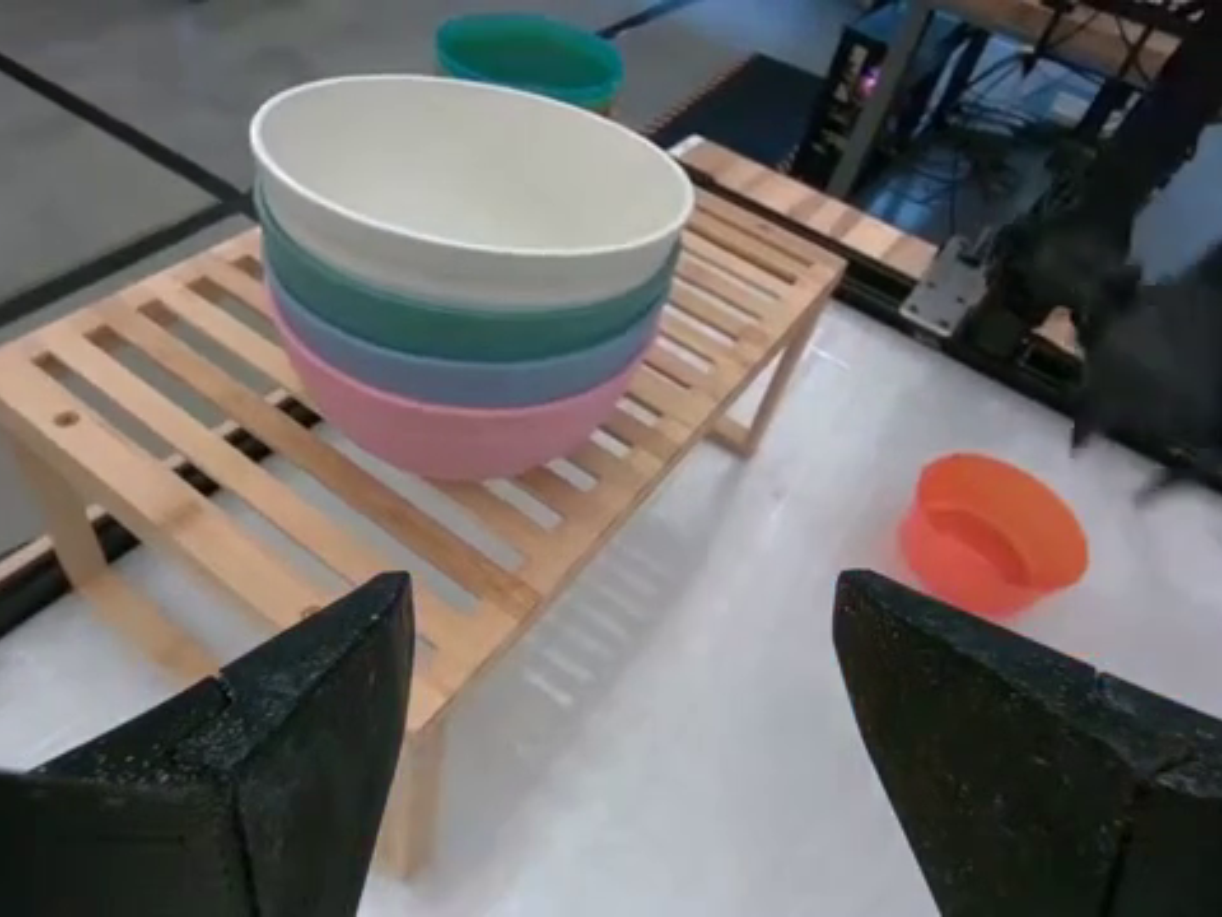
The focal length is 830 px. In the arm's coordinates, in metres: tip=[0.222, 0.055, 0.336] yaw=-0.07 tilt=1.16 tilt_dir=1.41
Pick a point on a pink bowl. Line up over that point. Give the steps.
Pink bowl: at (451, 444)
Where the gripper would land: below the image
Error right in the image ≈ -0.025 m
Error up in the image ≈ 0.147 m
Image right, in the arm's axes = (cos(yaw), sin(yaw)) = (cos(-0.07), sin(-0.07)) = (0.998, -0.070)
Image up, in the arm's axes = (-sin(yaw), cos(yaw)) = (0.070, 0.998)
Move = error right × image right + error up × image up = -0.025 × (0.998, -0.070) + 0.147 × (0.070, 0.998) = (-0.015, 0.148) m
Target = tip + move = (0.222, 0.055) + (-0.015, 0.148) = (0.207, 0.203) m
Distance to move = √((-0.015)² + 0.148²) = 0.149 m
Lined up before moving (within 0.02 m)? 0.149 ≥ 0.02, so no
